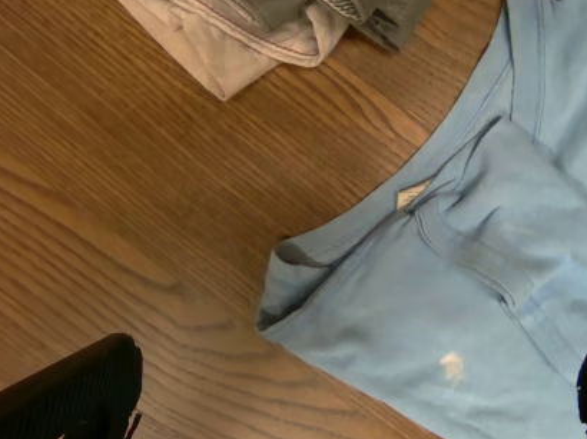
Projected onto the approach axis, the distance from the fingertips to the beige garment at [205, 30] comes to 0.189 meters.
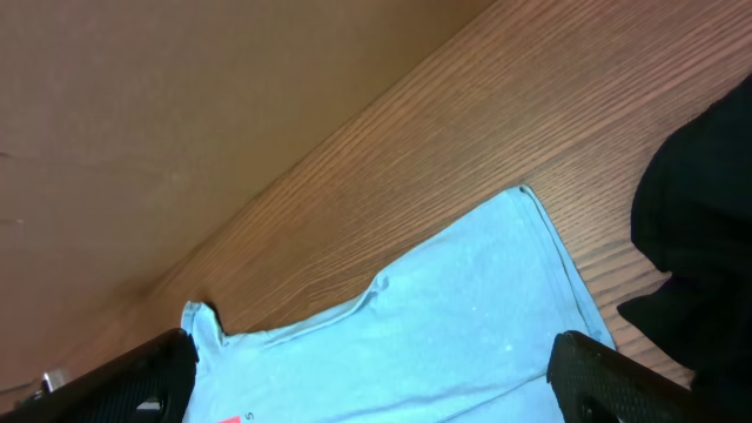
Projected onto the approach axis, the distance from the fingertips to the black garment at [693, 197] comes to 0.177 meters.
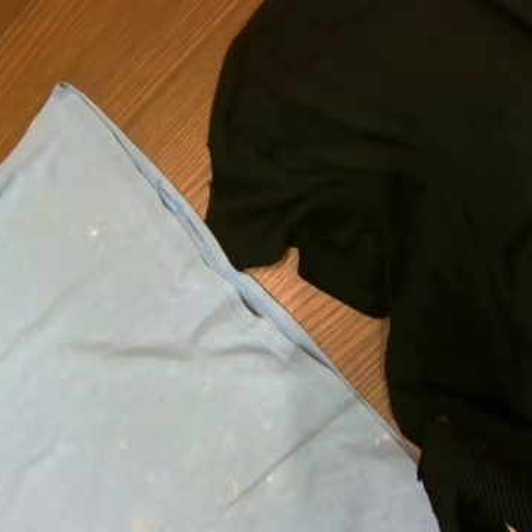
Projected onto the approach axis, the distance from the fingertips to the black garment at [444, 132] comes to 0.291 meters.
